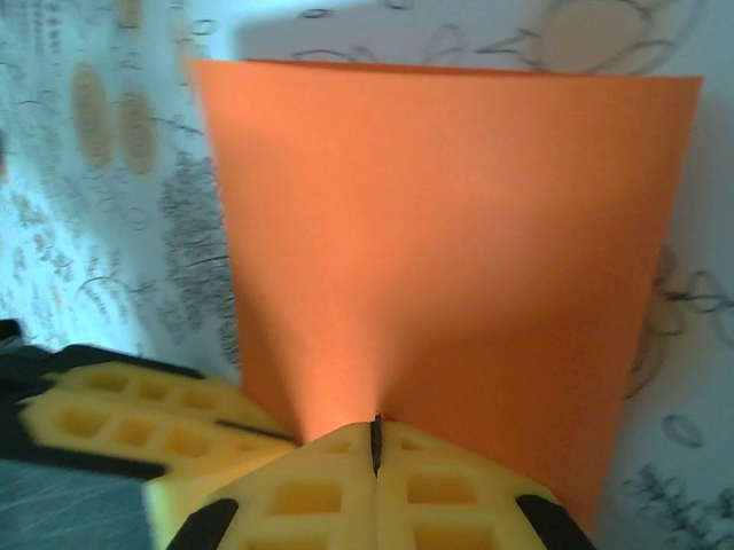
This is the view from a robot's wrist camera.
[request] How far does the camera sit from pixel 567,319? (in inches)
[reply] 2.5 in
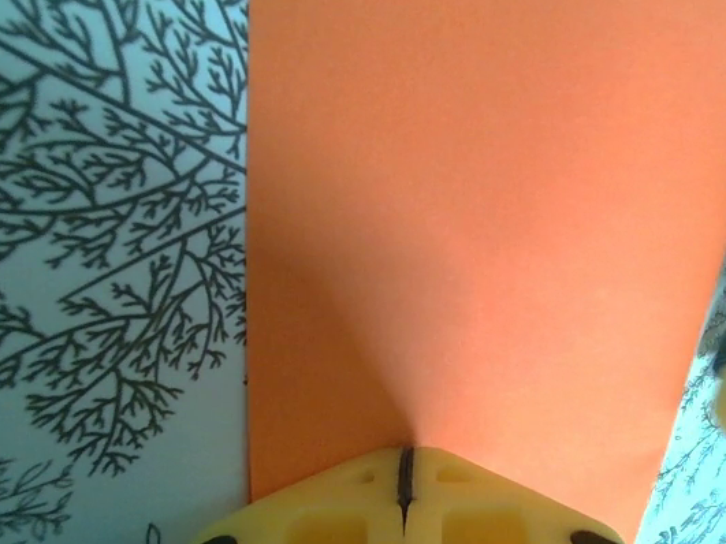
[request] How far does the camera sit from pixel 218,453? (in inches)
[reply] 2.8 in
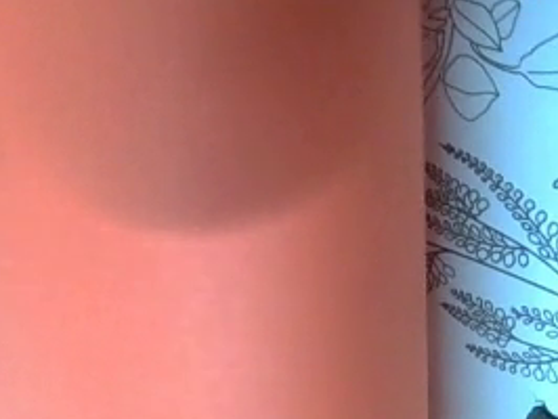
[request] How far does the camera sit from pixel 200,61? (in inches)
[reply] 4.2 in
